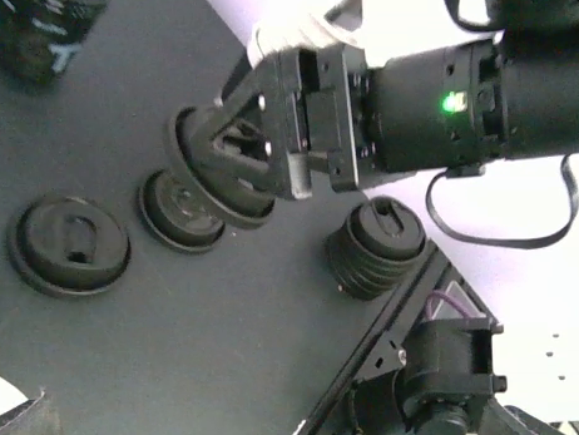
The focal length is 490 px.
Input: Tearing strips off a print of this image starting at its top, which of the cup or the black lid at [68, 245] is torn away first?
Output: The cup.
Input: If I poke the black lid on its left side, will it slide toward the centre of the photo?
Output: Yes.
